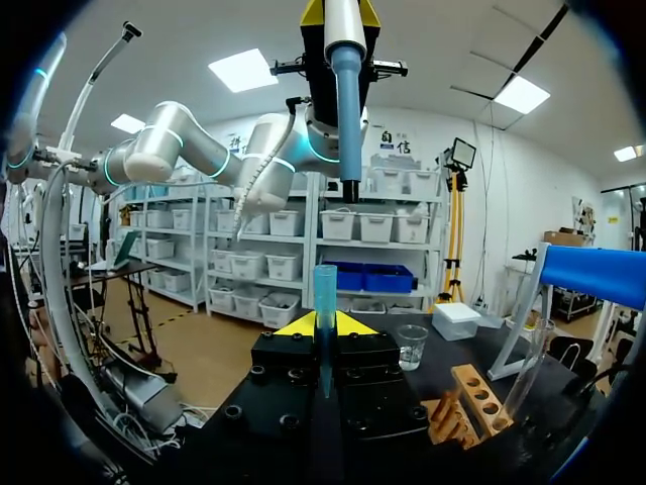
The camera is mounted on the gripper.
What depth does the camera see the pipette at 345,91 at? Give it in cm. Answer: 8.7 centimeters
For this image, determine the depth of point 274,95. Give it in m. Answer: 2.138 meters
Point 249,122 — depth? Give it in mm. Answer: 2555 millimeters
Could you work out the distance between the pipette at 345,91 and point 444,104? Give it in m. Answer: 2.786 meters
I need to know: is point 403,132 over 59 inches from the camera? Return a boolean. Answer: True
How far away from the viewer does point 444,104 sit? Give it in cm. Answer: 193.8 centimeters
